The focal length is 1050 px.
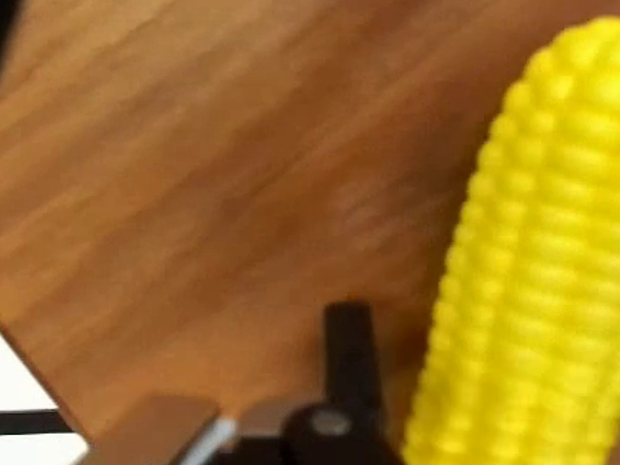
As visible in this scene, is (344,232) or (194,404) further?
(344,232)

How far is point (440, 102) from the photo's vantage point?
17.7 cm

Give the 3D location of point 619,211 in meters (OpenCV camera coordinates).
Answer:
(0.041, -0.003, 0.140)

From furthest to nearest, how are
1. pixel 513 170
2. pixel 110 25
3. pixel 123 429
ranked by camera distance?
pixel 110 25 → pixel 513 170 → pixel 123 429

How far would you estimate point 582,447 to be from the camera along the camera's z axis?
0.153 m

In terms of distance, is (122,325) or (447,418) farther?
(122,325)

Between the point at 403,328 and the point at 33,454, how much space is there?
91.9 cm

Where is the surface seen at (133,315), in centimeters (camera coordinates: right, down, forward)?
(-3.2, 1.5, 19.1)

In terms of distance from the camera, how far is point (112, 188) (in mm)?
185

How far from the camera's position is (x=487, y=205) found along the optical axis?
0.150 meters

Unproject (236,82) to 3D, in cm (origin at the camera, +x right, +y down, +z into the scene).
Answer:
(-1.2, -2.6, 17.9)

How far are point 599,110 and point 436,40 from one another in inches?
1.71

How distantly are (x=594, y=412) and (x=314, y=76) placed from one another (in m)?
0.071

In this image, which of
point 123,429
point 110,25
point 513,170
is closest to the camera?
point 123,429

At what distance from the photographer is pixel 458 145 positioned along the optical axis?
17.8 cm

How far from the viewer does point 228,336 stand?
0.626ft

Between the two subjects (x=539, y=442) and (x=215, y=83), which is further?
(x=215, y=83)

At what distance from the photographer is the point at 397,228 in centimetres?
18.3

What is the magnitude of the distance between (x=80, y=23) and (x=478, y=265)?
79 millimetres

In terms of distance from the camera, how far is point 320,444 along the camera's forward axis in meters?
0.122

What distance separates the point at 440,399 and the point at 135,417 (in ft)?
0.174

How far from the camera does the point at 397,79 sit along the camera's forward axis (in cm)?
17.7
